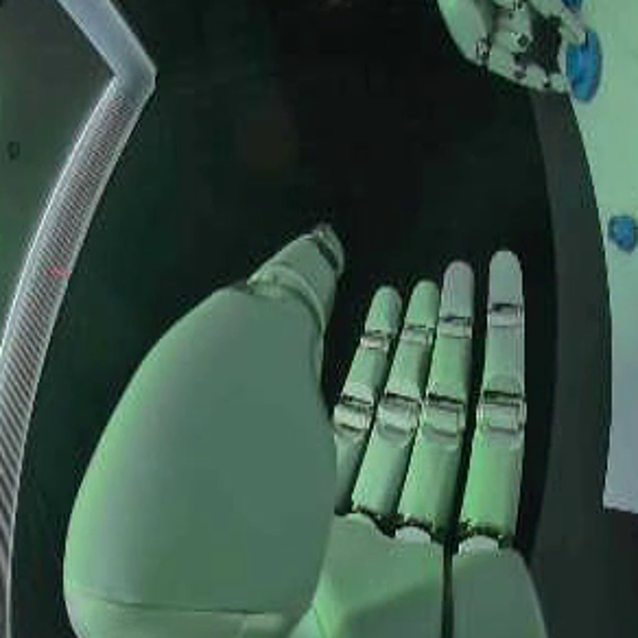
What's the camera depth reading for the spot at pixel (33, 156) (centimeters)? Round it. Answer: That's 82 cm.
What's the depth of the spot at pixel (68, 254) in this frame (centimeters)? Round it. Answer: I'd say 96 cm.
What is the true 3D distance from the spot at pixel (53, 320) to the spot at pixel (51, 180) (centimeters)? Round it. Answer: Close to 51 cm.
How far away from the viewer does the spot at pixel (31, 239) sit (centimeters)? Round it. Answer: Estimated at 85 cm.
